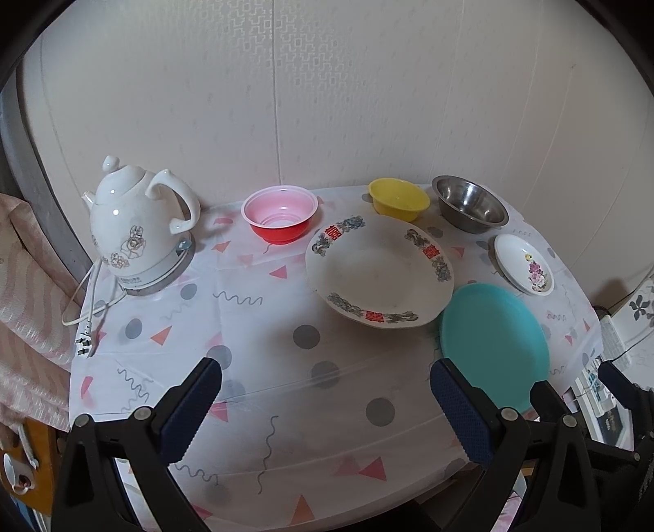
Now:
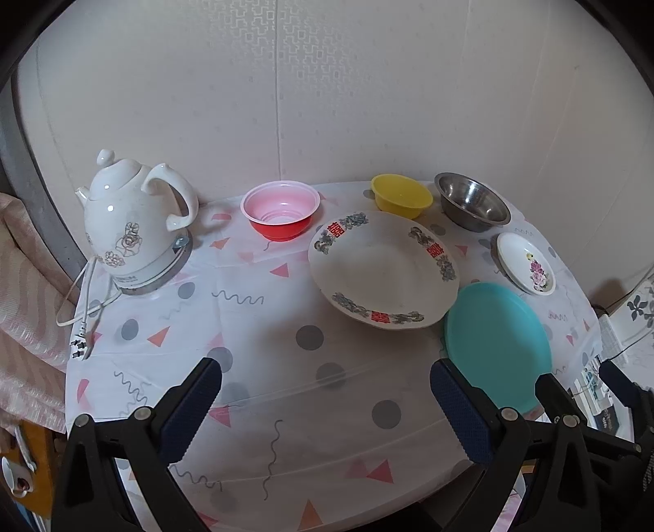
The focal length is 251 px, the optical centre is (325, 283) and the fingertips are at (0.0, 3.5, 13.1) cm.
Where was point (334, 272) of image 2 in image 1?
[330, 273]
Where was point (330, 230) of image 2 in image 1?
[327, 233]
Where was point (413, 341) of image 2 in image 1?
[407, 340]
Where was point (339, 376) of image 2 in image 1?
[334, 374]
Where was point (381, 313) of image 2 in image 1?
[376, 312]
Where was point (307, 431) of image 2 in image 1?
[302, 427]
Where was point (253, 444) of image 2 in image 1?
[249, 439]
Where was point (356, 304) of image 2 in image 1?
[351, 304]
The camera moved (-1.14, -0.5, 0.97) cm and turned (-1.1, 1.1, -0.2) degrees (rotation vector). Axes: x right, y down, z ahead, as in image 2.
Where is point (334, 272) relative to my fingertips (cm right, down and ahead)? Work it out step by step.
Match in image 1: (330, 273)
Lens distortion: small
With the camera's turn undone = (330, 273) rotated by (1.1, -1.1, 0.2) degrees = (325, 268)
Parallax in x = 325 − 334 = -9 px, too small to triangulate
Estimated depth ≈ 33.4 cm
Right of the camera = (x − centre x) × depth ÷ focal length = (334 − 325) × 33.4 ÷ 251 = 1.2 cm
Down from the camera = (y − centre y) × depth ÷ focal length = (272 − 283) × 33.4 ÷ 251 = -1.5 cm
Offset = (right, down, depth) − fingertips = (1.2, -1.5, 33.4) − (0.0, 3.5, 13.1) = (1.2, -5.0, 20.3) cm
Would closing now pinch that exact spot? no
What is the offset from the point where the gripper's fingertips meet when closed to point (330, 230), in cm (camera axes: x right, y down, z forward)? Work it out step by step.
Match in image 1: (327, 233)
Lens distortion: small
With the camera's turn undone = (327, 233) rotated by (1.1, -1.1, 0.2) degrees = (322, 228)
Parallax in x = 322 − 330 = -8 px, too small to triangulate
Estimated depth ≈ 36.1 cm
Right of the camera ≈ 0.8 cm
Down from the camera ≈ -7.8 cm
Offset = (right, down, depth) − fingertips = (0.8, -7.8, 36.1) − (0.0, 3.5, 13.1) = (0.8, -11.3, 23.0) cm
Would closing now pinch that exact spot? no
